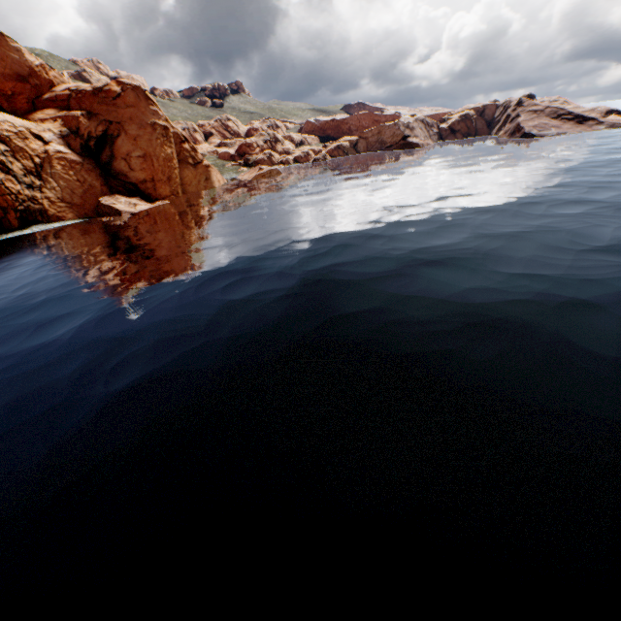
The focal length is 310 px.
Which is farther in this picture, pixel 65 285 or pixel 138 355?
pixel 65 285

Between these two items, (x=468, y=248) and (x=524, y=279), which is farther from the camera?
(x=468, y=248)

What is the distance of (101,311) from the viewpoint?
19.4 m

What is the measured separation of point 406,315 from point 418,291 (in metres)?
2.69

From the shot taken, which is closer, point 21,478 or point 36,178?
point 21,478

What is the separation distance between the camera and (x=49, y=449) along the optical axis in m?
10.5

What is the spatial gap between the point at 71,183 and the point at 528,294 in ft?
207

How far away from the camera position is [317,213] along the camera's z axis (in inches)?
1394

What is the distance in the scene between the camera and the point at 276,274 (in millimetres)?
21422

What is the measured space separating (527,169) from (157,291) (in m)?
51.3

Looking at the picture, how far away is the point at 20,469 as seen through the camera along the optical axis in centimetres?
990

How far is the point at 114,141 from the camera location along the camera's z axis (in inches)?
2127

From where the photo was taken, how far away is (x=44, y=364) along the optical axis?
49.2 feet

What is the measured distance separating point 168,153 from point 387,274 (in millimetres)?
55508

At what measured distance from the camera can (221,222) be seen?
37.1 meters

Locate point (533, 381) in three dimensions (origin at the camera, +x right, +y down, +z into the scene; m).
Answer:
(7.65, 2.45, 10.66)

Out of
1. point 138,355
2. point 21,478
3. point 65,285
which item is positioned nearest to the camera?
point 21,478

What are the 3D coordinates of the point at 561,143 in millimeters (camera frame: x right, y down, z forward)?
(53568, -35747, 66312)

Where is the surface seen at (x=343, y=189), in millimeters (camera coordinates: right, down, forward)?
(5074, -18310, 47062)

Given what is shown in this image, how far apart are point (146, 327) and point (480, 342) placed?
1657 centimetres

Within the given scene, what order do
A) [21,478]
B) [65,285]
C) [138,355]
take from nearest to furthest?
[21,478]
[138,355]
[65,285]

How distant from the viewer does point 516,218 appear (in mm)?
26000

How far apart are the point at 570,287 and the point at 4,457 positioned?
80.7 feet
